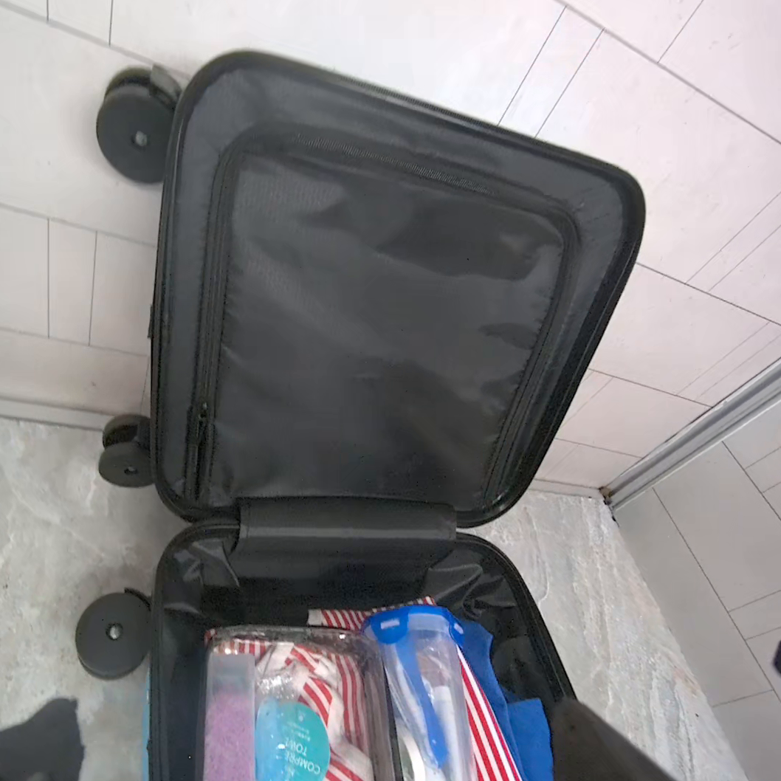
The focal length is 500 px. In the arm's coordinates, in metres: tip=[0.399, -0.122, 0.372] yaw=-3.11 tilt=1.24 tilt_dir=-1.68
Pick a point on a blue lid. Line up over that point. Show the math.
Blue lid: at (393, 627)
Spot straight below the gripper: below the image
Offset right in the image ≈ 0.187 m
Offset up in the image ≈ 0.152 m
Image right, in the arm's axes = (cos(yaw), sin(yaw)) = (cos(-3.11), sin(-3.11)) = (-1.000, -0.032)
Image up, in the arm's axes = (-sin(yaw), cos(yaw)) = (0.032, -1.000)
Move = offset right · image right + offset up · image up = 0.187 · (-1.000, -0.032) + 0.152 · (0.032, -1.000) = (-0.182, -0.158) m
New position = tip + move = (0.399, -0.122) + (-0.182, -0.158) = (0.217, -0.280) m
Distance to move = √((-0.182)² + (-0.158)²) = 0.241 m
Lined up before the move (within 0.02 m)? 0.241 ≥ 0.02, so no
